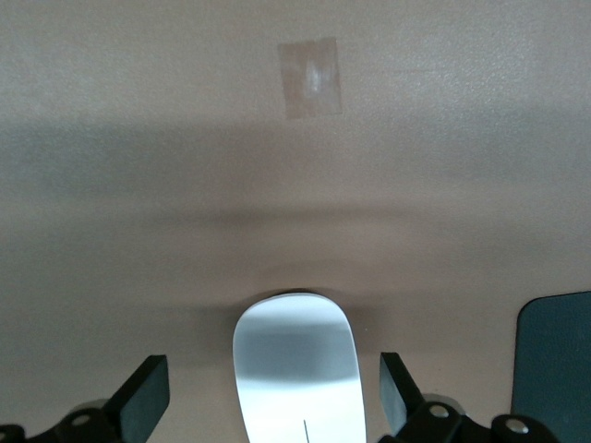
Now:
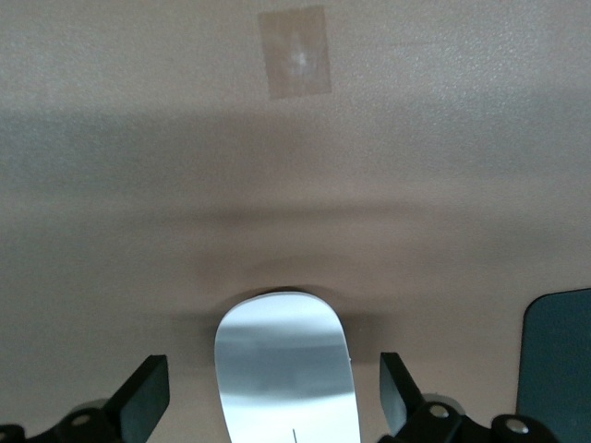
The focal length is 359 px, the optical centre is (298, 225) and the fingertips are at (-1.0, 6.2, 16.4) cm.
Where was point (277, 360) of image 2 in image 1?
[290, 356]
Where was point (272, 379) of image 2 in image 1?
[285, 373]
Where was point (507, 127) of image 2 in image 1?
[500, 145]
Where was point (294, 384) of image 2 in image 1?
[305, 377]
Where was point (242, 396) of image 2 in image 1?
[258, 388]
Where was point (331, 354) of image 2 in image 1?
[340, 351]
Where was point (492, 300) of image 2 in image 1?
[488, 302]
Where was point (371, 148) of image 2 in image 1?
[377, 163]
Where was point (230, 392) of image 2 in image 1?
[247, 385]
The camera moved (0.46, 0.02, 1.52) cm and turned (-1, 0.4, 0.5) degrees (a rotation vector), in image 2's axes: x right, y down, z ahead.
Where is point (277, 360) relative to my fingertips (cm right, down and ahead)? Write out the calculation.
In image 1: (290, 356)
Lens distortion: small
Corrected for the turn = (290, 356) rotated by (1, -0.4, -0.5) degrees = (289, 349)
Shift in x = 289 - 277 = 12 px
Pixels from centre = 289 - 298 = -9 px
Depth = (focal length * move right - pixels from centre * move ahead) / shift = (359 * 0.46 - (-9) * 1.52) / 12 = (165.14 - (-13.68)) / 12 = 178.82 / 12 = 14.9 cm
Right of the camera = (x - centre x) * depth / focal length = (277 - 298) * 14.9 / 359 = -0.9 cm
Down from the camera = (y - centre y) * depth / focal length = (360 - 225) * 14.9 / 359 = 5.6 cm
From the fingertips = (right, down, depth) - fingertips = (-0.9, 5.6, 14.9) - (-1.0, 6.2, 16.4) = (0.1, -0.6, -1.5) cm
Between the fingers? yes
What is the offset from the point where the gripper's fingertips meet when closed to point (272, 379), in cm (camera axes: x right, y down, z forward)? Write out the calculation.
In image 1: (285, 373)
Lens distortion: small
Corrected for the turn = (285, 373) rotated by (1, -0.4, -0.5) degrees = (284, 366)
Shift in y = 366 - 379 = -13 px
Pixels from centre = 366 - 225 = 141 px
Depth = (focal length * move down - pixels from centre * move ahead) / shift = (359 * 0.02 - 141 * 1.52) / (-13) = (7.18 - 214.32) / (-13) = -207.14 / (-13) = 15.9 cm
Right of the camera = (x - centre x) * depth / focal length = (272 - 298) * 15.9 / 359 = -1.2 cm
Down from the camera = (y - centre y) * depth / focal length = (379 - 225) * 15.9 / 359 = 6.8 cm
From the fingertips = (right, down, depth) - fingertips = (-1.2, 6.8, 15.9) - (-1.0, 6.2, 16.4) = (-0.2, 0.6, -0.5) cm
Between the fingers? yes
